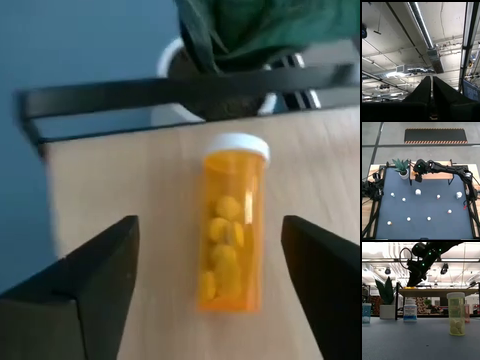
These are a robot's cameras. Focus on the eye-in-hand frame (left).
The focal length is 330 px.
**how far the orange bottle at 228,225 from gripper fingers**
Close to 1.1 centimeters.

